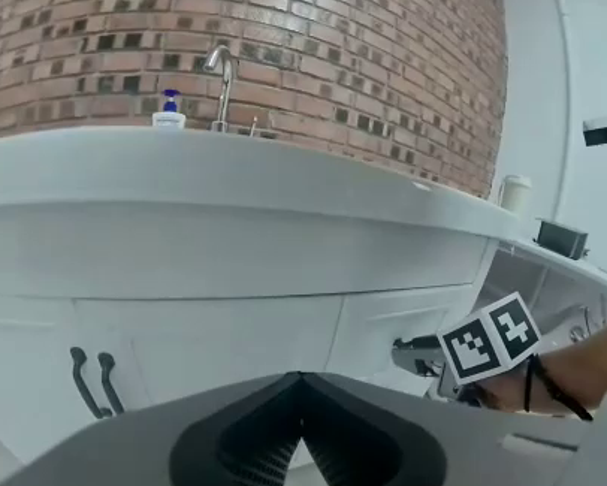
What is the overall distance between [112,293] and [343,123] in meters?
0.728

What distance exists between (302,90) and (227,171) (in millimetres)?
609

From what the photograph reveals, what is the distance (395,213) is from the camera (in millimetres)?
204

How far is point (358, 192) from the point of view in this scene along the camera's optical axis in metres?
0.183

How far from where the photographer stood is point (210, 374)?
0.226m

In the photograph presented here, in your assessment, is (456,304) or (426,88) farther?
(426,88)

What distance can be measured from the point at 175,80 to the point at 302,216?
58.7 centimetres

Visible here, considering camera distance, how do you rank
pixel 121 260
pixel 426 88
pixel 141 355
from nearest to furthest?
pixel 121 260 → pixel 141 355 → pixel 426 88

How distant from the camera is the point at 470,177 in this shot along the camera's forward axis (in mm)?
973

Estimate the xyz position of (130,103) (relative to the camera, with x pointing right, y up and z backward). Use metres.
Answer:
(-0.438, 0.369, -0.455)

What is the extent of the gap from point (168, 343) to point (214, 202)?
159mm

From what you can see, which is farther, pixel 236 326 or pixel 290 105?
pixel 290 105

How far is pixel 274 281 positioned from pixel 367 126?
0.695 metres

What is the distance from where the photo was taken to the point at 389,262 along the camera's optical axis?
0.861 feet

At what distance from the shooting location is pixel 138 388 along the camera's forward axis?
19.7 centimetres

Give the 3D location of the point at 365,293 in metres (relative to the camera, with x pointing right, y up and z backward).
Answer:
(0.077, -0.062, -0.266)

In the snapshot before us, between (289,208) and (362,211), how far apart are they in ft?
0.214

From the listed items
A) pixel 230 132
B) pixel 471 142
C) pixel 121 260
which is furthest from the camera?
pixel 471 142

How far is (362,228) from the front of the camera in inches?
9.12

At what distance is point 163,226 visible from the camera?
0.546 ft

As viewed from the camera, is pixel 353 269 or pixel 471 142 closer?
pixel 353 269

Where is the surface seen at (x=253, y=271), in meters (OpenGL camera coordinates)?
(-0.047, -0.026, -0.206)

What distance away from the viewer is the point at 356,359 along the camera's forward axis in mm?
311
